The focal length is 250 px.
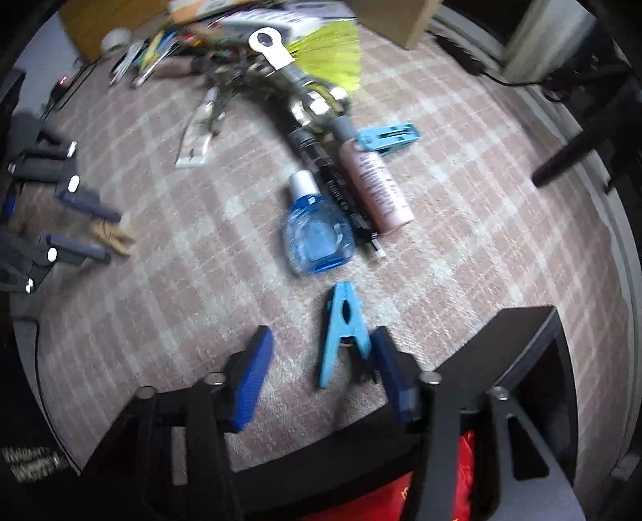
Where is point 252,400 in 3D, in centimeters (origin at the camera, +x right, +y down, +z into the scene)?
(-2.6, 5.0, 8.0)

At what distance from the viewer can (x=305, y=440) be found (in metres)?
0.118

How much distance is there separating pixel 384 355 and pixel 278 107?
0.169 meters

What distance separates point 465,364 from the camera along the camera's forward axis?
0.105 meters

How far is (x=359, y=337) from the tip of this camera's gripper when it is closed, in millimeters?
22

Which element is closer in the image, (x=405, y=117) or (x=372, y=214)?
(x=372, y=214)

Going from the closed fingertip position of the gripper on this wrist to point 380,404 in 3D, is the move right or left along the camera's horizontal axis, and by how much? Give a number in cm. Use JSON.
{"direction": "right", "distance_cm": 3.2}

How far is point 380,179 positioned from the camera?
0.116m

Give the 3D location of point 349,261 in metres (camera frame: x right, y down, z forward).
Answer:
(0.014, -0.003, 0.123)

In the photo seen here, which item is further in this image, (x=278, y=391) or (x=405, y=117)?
(x=405, y=117)

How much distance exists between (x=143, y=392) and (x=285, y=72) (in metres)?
0.175

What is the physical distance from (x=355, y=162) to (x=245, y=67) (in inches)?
4.89

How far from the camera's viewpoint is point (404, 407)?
66 mm

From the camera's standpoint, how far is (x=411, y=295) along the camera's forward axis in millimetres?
129

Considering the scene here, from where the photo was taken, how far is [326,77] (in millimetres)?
121

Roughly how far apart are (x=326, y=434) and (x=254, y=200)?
0.142 m

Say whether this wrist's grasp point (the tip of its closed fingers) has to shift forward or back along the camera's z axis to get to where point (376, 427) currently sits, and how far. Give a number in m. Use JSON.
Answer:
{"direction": "back", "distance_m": 0.026}

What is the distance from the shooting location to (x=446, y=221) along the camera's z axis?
13.5 centimetres

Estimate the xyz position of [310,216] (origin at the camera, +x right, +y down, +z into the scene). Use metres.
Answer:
(-0.005, -0.027, 0.128)

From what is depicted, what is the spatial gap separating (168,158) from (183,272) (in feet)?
0.296

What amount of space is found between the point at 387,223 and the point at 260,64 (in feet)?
0.484

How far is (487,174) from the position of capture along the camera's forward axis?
13.9cm

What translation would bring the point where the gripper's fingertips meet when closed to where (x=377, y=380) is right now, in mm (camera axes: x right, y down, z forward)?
(29, 24, -8)

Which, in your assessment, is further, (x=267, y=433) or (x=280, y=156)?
(x=280, y=156)

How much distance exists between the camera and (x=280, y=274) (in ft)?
0.430
